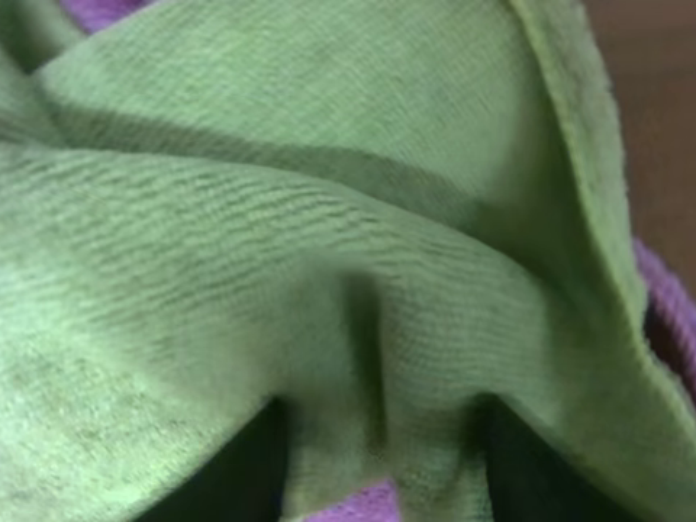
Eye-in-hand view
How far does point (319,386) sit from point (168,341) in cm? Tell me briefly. The distance separating point (168,341) and point (319,386) is roughly 3.3cm.
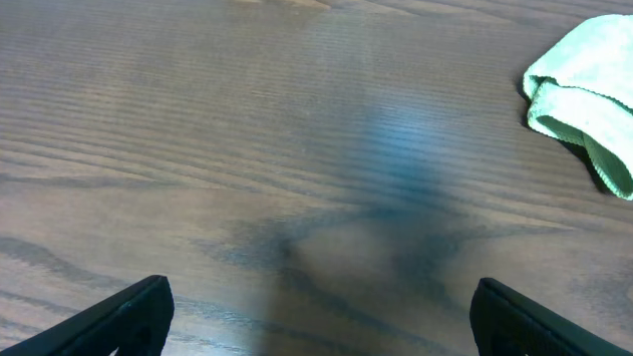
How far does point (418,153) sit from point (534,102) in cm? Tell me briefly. The distance separating point (534,102) and point (418,153) is roughly 8.9cm.
